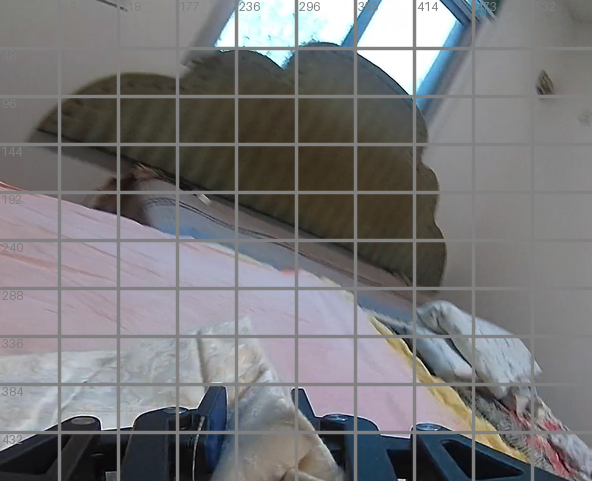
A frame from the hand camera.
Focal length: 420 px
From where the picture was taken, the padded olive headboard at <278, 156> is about 5.6 feet away.
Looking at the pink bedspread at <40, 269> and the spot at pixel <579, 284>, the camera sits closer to the pink bedspread at <40, 269>.
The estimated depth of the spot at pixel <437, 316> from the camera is 3.8 feet.
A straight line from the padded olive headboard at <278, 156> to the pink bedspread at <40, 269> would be 4.3 feet long.
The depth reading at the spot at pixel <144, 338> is 1.5 feet.
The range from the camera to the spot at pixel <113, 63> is 4.3 feet.
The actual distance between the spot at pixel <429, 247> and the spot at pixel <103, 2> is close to 6.5 feet.
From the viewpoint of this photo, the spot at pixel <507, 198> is 7.6 feet away.
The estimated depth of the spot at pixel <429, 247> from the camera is 7.5 feet.
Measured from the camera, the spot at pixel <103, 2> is 4.0 feet away.
